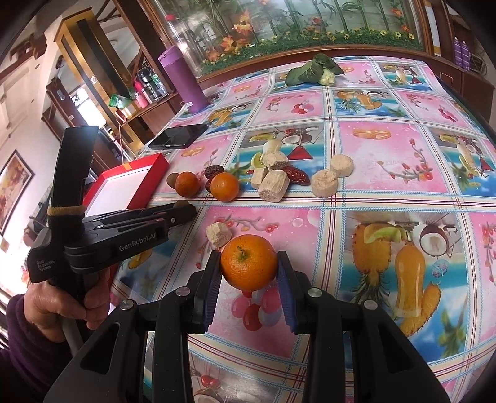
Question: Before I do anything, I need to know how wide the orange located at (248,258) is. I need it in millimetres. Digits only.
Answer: 33

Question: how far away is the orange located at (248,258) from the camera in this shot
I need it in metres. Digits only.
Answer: 0.101

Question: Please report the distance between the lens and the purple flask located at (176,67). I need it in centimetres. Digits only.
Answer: 38.1

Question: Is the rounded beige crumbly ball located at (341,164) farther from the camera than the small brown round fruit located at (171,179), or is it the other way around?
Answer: small brown round fruit

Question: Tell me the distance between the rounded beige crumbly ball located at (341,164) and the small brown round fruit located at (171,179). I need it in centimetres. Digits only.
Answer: 21.4

